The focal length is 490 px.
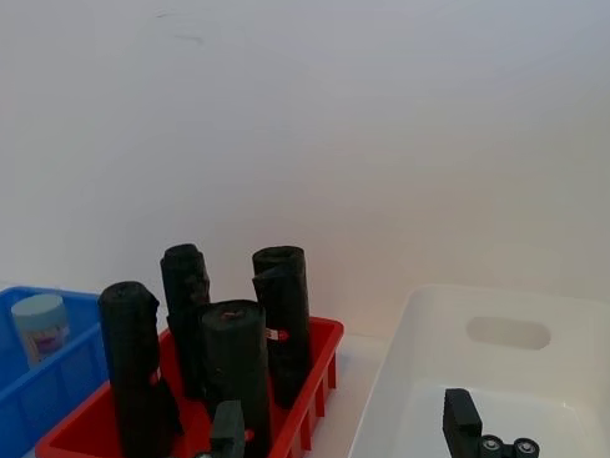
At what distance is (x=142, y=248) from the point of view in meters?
0.686

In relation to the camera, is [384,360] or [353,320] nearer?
[384,360]

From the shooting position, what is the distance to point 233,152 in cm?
59.5

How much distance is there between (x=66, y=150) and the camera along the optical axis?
66.9 centimetres

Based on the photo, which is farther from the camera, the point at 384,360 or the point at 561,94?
the point at 561,94

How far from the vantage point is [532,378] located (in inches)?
18.51

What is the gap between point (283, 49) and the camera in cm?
53.7

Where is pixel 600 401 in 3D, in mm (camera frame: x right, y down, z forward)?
(273, 159, 427)

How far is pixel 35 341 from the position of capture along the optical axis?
0.528 m

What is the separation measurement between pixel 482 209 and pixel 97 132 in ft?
1.578

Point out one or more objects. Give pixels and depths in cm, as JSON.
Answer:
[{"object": "cotton swabs", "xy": [43, 320], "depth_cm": 52.4}, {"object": "blue box", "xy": [9, 421], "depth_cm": 41.9}]

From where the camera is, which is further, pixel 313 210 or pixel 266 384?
pixel 313 210

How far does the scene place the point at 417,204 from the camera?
0.542 m

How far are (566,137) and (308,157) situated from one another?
0.270 meters

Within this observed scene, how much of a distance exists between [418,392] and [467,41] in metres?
0.350

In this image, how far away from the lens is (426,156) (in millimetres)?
523

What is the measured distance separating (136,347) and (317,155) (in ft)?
0.960

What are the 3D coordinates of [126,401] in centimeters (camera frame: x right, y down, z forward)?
(-14.1, 13.6, 38.7)
